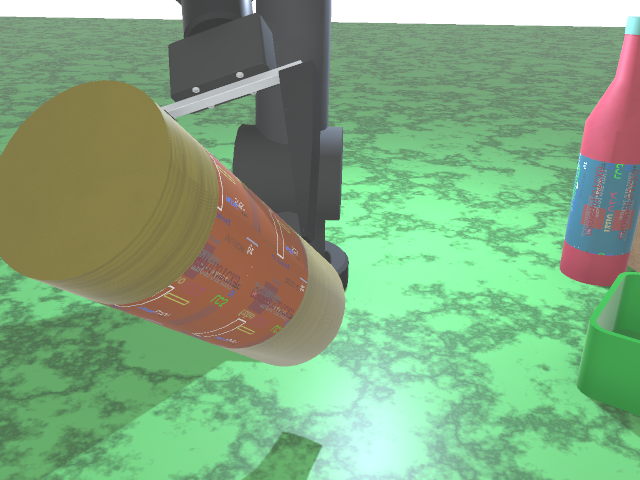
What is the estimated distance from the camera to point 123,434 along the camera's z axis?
49.8 cm

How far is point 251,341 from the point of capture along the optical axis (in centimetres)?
36.6

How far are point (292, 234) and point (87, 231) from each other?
149 millimetres

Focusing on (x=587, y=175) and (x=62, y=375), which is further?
(x=587, y=175)

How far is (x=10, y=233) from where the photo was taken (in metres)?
0.255

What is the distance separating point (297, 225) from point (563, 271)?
34.6 centimetres

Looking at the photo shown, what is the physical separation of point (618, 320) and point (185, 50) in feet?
1.644

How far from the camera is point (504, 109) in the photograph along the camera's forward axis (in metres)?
1.741

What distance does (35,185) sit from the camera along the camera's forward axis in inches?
10.19

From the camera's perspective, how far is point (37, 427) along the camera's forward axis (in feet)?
1.655

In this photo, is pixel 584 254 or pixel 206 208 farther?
pixel 584 254

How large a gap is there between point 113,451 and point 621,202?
1.919ft

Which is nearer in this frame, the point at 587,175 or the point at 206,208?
the point at 206,208

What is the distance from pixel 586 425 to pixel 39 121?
466mm

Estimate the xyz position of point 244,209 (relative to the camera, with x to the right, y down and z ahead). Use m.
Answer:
(-0.036, -0.015, 0.301)

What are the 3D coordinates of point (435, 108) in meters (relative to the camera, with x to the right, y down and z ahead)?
(0.320, -0.364, 1.740)

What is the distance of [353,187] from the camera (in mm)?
1084

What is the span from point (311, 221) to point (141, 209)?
164mm

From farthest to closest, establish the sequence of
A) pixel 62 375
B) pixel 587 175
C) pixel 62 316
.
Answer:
pixel 587 175, pixel 62 316, pixel 62 375

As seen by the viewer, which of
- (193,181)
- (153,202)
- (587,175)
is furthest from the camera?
(587,175)

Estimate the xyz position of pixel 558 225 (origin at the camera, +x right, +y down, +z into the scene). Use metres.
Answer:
(0.354, -0.022, 0.932)

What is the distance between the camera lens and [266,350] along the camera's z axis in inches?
15.39

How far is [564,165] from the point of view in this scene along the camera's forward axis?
123.0 centimetres
